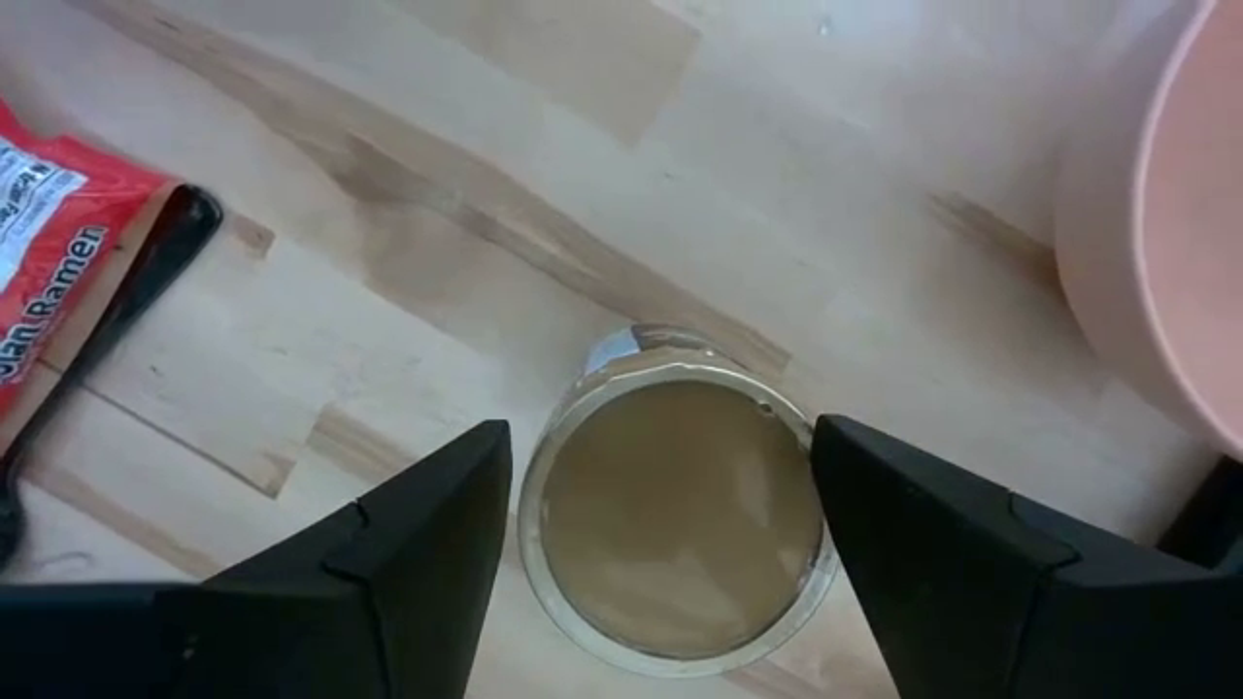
Between the can seen at column 680, row 556 and the pink bowl seen at column 1137, row 249, what's closest to the camera? Reply in plain English. Answer: It's the can.
Not the length, the width: how wide is the can seen at column 680, row 556? Report lengths in inches. Reply in plain English. Answer: 2.3 in, roughly.
